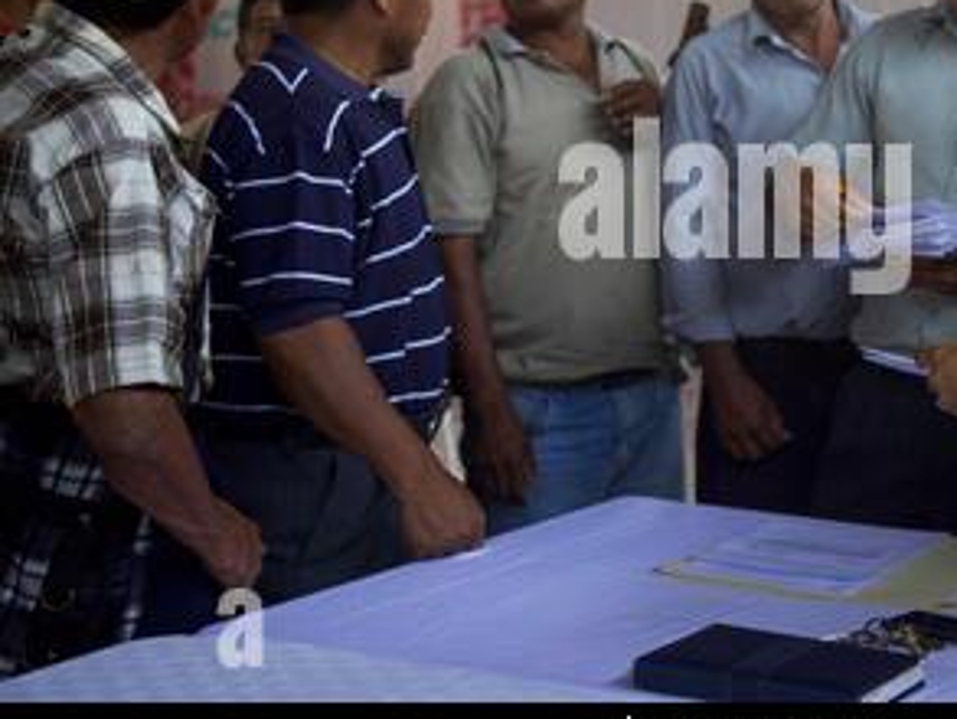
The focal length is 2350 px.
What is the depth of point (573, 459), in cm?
329.2
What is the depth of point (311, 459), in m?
2.617
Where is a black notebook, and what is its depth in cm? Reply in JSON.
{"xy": [775, 668], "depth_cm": 198.7}
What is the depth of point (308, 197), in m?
2.535
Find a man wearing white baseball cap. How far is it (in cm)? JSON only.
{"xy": [511, 210], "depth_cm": 327.2}
